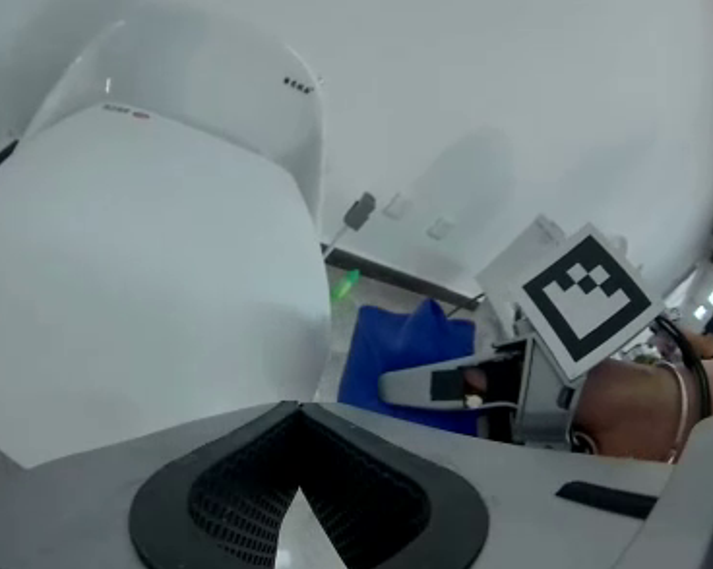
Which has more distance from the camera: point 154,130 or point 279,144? Point 279,144
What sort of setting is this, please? Indoors, beside a pale wall
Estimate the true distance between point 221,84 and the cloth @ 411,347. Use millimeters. 446 millimetres
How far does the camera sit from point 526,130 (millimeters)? 956 millimetres
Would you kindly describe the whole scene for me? A big, glossy white object with a rounded top fills much of the left side, in front of a pale wall with a plug on a cable and some small wall plates. To the right, a person's arm is next to a grey device with a black-and-white patterned marker, with something bright blue behind it. Grey and black parts of the gripper holding the camera run along the bottom.
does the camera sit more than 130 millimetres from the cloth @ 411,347 Yep
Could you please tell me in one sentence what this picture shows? It is a wide-angle view from a gripper-mounted camera, showing a large smooth white object on the left, a blue item below, and a person's arm with a device bearing a black-and-white square marker on the right.
